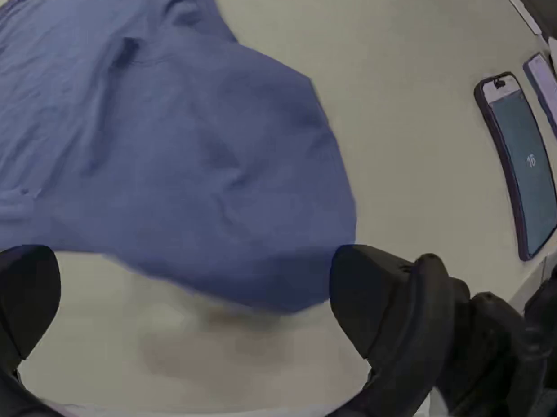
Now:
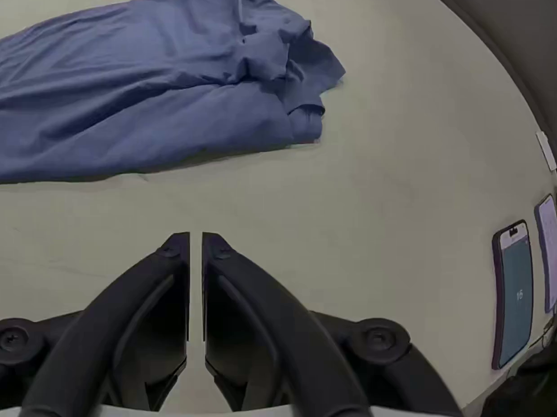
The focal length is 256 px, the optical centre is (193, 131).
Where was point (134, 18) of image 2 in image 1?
out of view
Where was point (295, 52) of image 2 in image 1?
out of view
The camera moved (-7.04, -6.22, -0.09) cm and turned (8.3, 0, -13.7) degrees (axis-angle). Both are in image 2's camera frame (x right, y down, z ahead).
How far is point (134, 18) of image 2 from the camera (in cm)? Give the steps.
Match in image 1: out of view, so can't triangulate
Depth by eye ≈ 39.6 cm
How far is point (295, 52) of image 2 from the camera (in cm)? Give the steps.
Match in image 1: out of view, so can't triangulate
Depth by eye ≈ 28.5 cm
